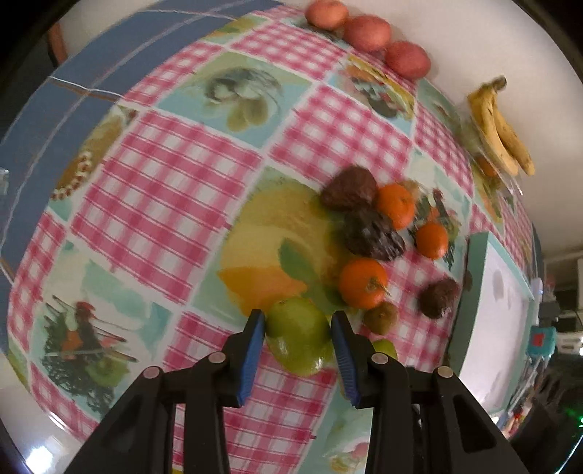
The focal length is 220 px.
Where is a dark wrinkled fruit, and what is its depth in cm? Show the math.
Pixel: (371, 236)
Endpoints: (369, 257), (379, 212)
Span in pixels = sqrt((379 - 369)**2 + (257 - 212)**2) = 46 px
Real span ~ 3.2 cm
Depth = focal length * real span / span in pixels = 220 * 3.2 / 46 = 15.3 cm
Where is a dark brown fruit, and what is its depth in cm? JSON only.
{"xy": [438, 298], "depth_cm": 16.2}
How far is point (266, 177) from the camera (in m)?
0.159
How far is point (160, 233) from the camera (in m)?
0.132
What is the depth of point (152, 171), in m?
0.134
